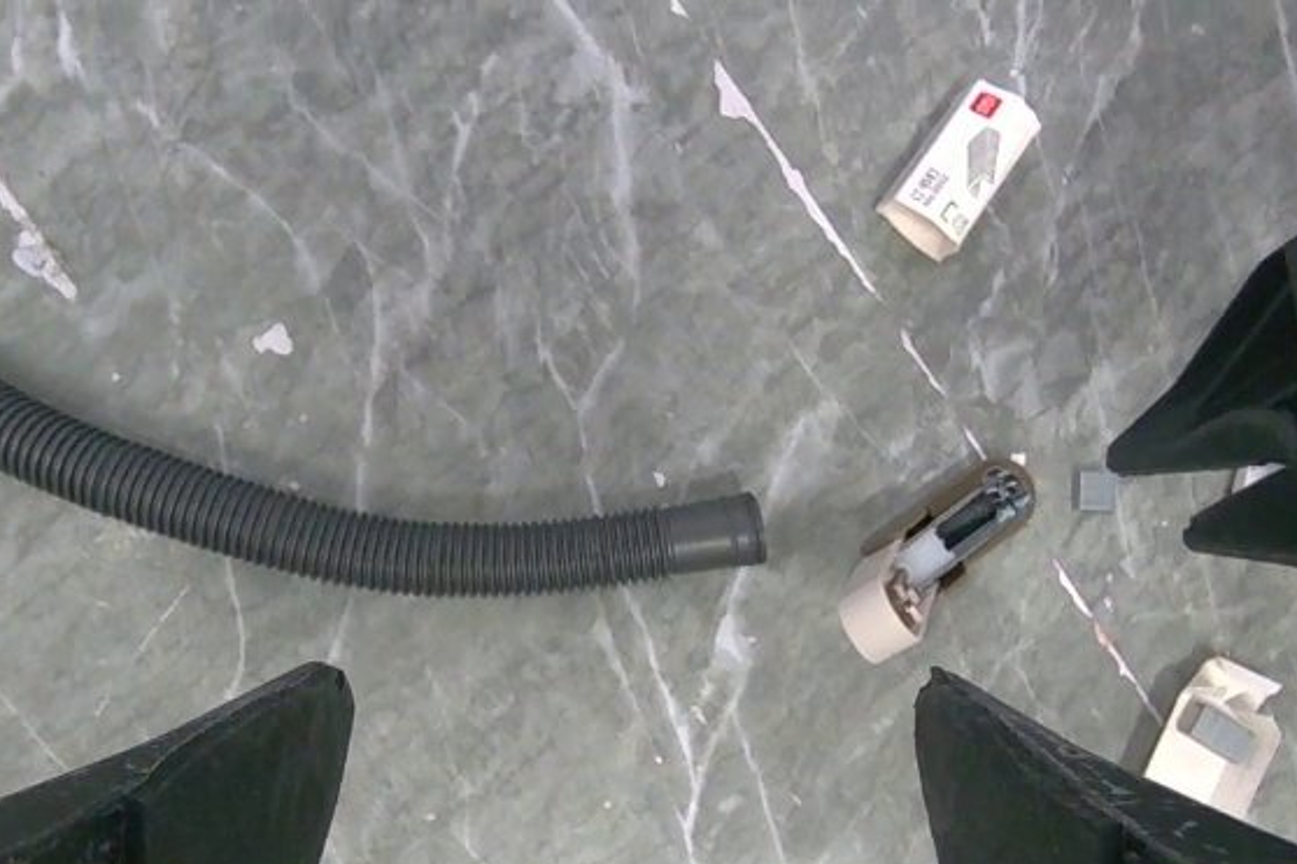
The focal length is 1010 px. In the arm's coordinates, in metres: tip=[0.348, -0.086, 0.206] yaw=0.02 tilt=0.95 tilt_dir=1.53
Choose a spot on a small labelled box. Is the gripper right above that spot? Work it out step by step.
Small labelled box: at (948, 185)
Spot straight below the gripper: (597, 650)
Offset right in the picture ≈ 0.115 m
Offset up in the picture ≈ 0.158 m
Picture right, in the arm's axes = (cos(yaw), sin(yaw)) = (cos(0.02), sin(0.02)) = (1.000, 0.020)
Picture up, in the arm's axes = (-sin(yaw), cos(yaw)) = (-0.020, 1.000)
Move = offset right × picture right + offset up × picture up = 0.115 × (1.000, 0.020) + 0.158 × (-0.020, 1.000) = (0.112, 0.160) m
Goal = tip + move = (0.348, -0.086) + (0.112, 0.160) = (0.460, 0.074) m
Distance to move = √(0.112² + 0.160²) = 0.195 m
Lined up (within 0.02 m)? 0.195 ≥ 0.02, so no
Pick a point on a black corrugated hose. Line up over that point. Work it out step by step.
Black corrugated hose: at (131, 483)
Spot straight below the gripper: (597, 650)
Offset right in the picture ≈ -0.142 m
Offset up in the picture ≈ 0.049 m
Picture right, in the arm's axes = (cos(yaw), sin(yaw)) = (cos(0.02), sin(0.02)) = (1.000, 0.020)
Picture up, in the arm's axes = (-sin(yaw), cos(yaw)) = (-0.020, 1.000)
Move = offset right × picture right + offset up × picture up = -0.142 × (1.000, 0.020) + 0.049 × (-0.020, 1.000) = (-0.143, 0.046) m
Goal = tip + move = (0.348, -0.086) + (-0.143, 0.046) = (0.205, -0.040) m
Distance to move = √((-0.143)² + 0.046²) = 0.150 m
Already lined up (within 0.02 m)? 0.150 ≥ 0.02, so no
